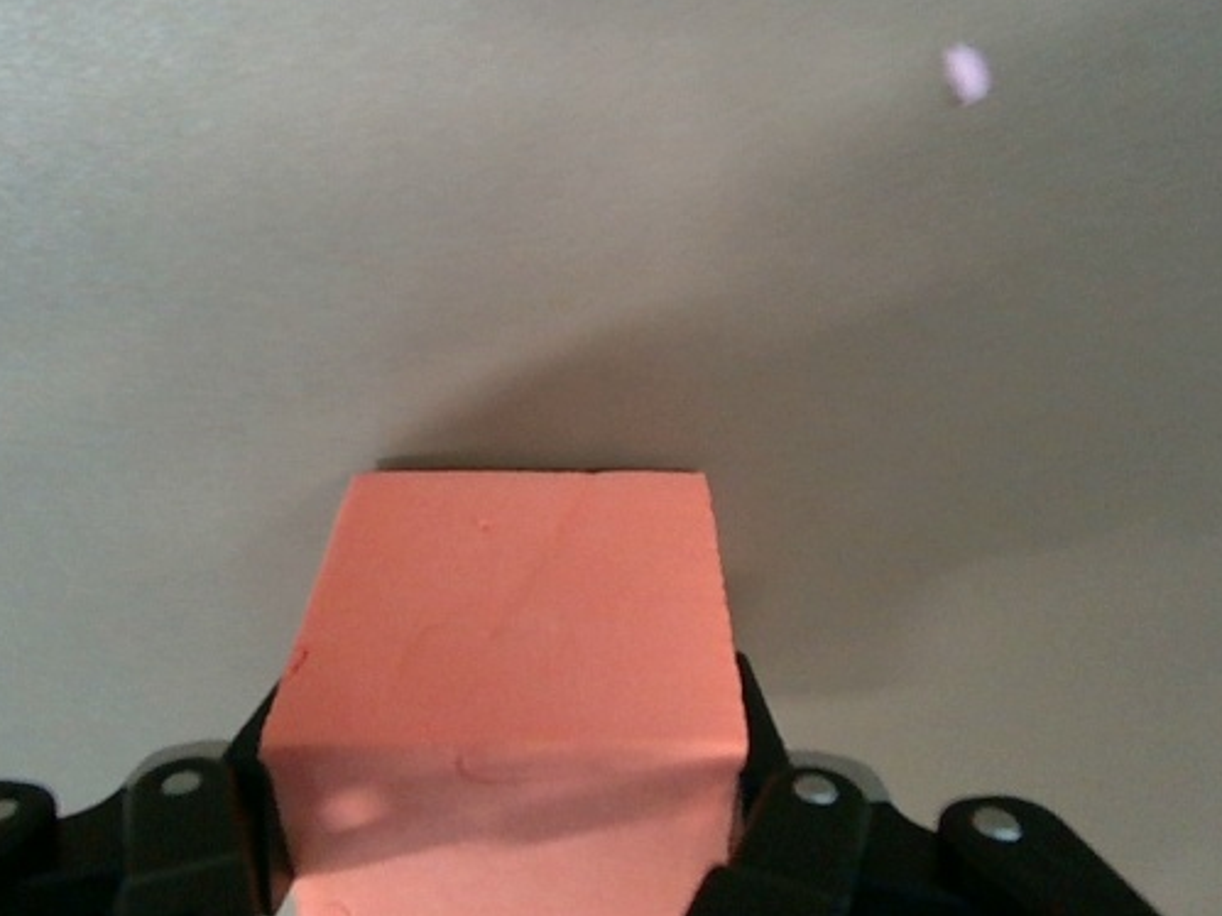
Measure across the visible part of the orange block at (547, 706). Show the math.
True span ≈ 6.0 cm
Edges: (273, 706), (740, 706)
Apparent span = 740 - 273 = 467 px
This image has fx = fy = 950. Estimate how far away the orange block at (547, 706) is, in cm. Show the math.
Distance = focal length · true span / apparent span = 950 · 6.0 / 467 = 12.2 cm
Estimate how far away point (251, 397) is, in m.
0.166
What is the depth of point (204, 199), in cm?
15.0
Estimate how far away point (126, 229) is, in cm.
15.2
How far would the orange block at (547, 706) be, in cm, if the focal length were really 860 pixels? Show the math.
Distance = focal length · true span / apparent span = 860 · 6.0 / 467 = 11.0 cm
